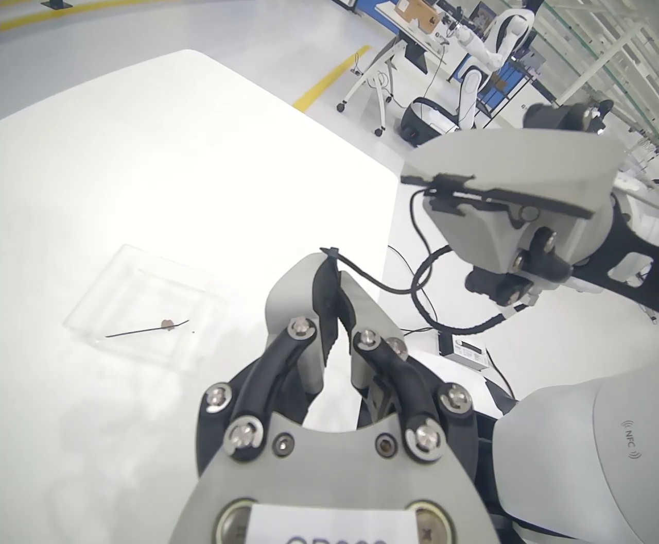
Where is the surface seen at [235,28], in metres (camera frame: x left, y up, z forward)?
(0.956, 2.302, 2.173)

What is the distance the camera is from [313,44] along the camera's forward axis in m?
2.79

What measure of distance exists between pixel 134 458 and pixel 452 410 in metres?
0.27

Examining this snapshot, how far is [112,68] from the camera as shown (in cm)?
128.0

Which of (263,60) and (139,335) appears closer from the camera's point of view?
(139,335)

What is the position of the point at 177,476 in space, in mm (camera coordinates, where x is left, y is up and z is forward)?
(138, -179, 202)

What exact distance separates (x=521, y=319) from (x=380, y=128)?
6.855 feet

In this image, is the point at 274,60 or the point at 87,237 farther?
the point at 274,60

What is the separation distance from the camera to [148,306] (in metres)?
0.26

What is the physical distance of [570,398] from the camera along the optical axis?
304 millimetres

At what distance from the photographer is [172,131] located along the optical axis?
39.3 centimetres

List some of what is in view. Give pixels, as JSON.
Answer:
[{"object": "clear shallow tray", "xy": [128, 288]}, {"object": "black zip tie", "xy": [361, 273]}]

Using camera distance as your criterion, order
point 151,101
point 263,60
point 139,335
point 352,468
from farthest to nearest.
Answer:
point 263,60, point 151,101, point 139,335, point 352,468

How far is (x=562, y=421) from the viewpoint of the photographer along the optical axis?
287mm

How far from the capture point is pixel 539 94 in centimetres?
416.4

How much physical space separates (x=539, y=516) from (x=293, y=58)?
3275 mm

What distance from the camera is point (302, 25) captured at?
299.6 cm

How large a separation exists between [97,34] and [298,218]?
2220 mm
